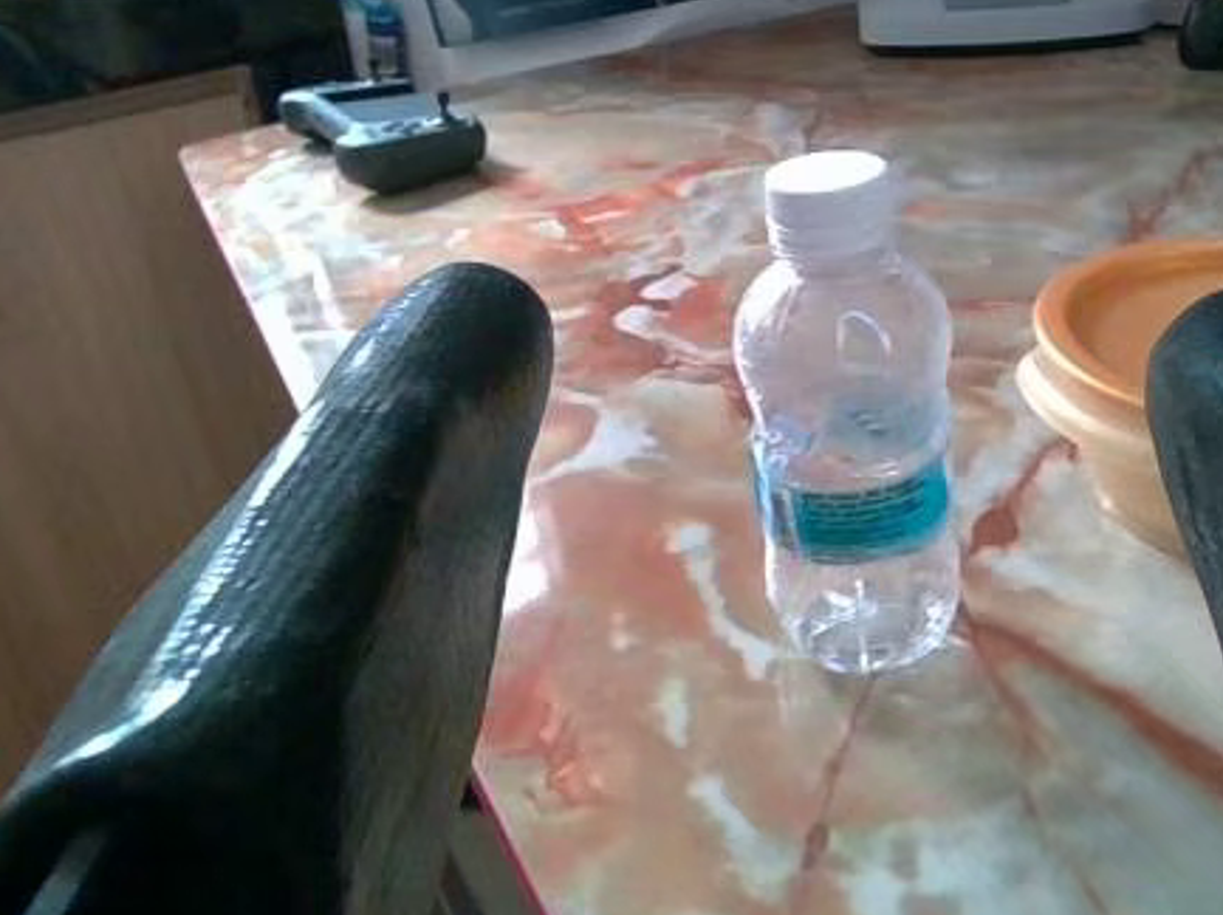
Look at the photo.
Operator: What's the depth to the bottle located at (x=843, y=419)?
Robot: Approximately 27.2 cm.
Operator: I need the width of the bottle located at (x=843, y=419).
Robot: It measures about 4.8 cm.
